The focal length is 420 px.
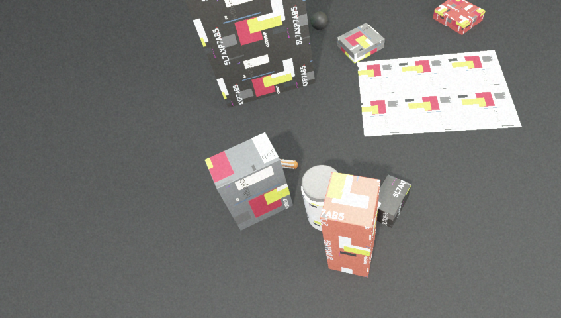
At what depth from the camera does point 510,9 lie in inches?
38.34

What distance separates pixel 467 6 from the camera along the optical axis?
960 millimetres

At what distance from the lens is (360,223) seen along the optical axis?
1.724ft

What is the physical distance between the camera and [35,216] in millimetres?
859

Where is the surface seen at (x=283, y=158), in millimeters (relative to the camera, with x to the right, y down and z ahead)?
(6, -1, 844)

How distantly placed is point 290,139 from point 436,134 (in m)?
0.291

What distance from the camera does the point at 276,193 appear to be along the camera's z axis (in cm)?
72.2

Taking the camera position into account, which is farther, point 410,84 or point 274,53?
point 410,84

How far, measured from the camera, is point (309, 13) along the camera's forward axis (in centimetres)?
107.6

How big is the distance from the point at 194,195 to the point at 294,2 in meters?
0.414

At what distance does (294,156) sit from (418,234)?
0.280 metres

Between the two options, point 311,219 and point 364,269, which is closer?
point 364,269

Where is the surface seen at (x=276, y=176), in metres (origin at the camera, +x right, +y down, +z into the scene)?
(-0.007, 0.029, 0.682)

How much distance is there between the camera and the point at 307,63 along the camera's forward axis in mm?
886

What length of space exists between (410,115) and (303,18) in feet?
0.957

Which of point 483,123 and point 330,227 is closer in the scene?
point 330,227

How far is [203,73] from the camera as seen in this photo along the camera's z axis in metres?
1.014
